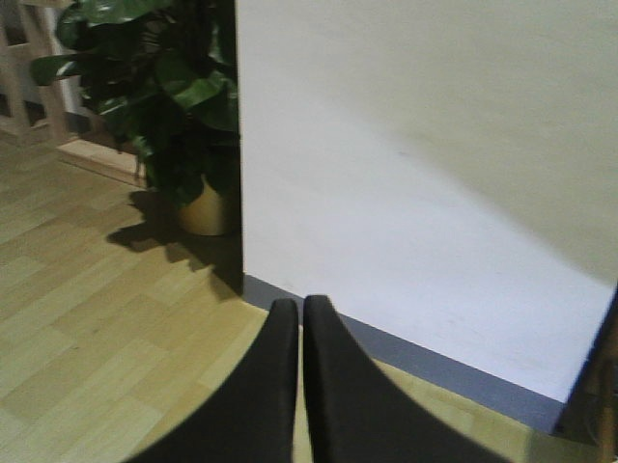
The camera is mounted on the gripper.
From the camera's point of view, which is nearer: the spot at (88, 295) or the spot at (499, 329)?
the spot at (499, 329)
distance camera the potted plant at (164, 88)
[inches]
approximately 50.0 inches
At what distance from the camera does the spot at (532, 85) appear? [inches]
approximately 34.3 inches
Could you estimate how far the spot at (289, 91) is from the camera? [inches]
approximately 44.5 inches
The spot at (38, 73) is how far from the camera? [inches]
approximately 55.7 inches
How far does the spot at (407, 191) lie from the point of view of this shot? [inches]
approximately 42.7 inches
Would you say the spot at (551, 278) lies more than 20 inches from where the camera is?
yes
